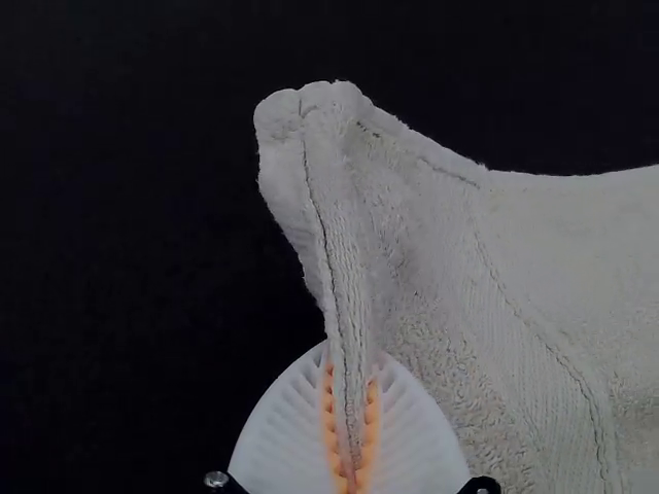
I want to know how far the spot at pixel <460, 61> is from the camera. I need it in centimeters. Answer: 25.3
Give me the depth of the spot at pixel <605, 122>. I need it in centimeters. Answer: 24.2
Please report the distance between the lens and the spot at pixel <203, 62>. I need it in centimeters. Answer: 24.1
How far away does the spot at pixel <148, 294> sit from the point where this was shot, in centimeters? Answer: 18.5
How much is the distance from the spot at pixel <460, 61> to the spot at pixel <192, 79>, in centimeters? Answer: 12.5
